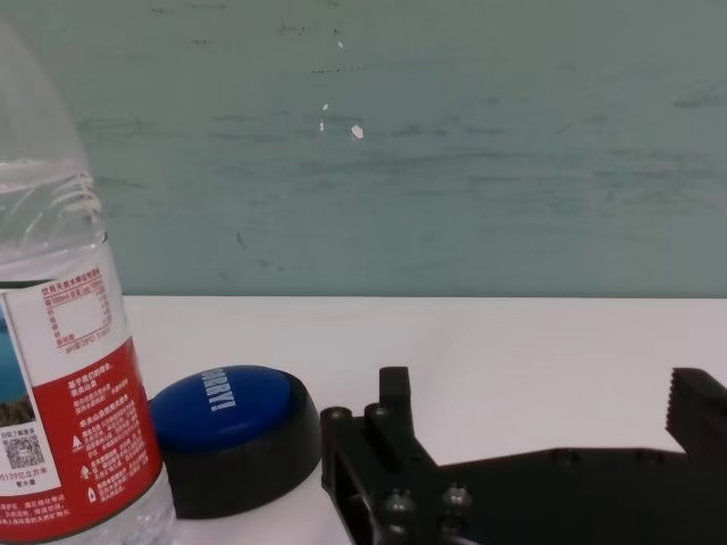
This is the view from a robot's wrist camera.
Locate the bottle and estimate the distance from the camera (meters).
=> 63,376, 0.212 meters
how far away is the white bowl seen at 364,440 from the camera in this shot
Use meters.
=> I'd need a view that shows the white bowl, and this one doesn't.
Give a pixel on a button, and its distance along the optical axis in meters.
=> 232,433, 0.284 meters
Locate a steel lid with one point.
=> I can't see the steel lid here.
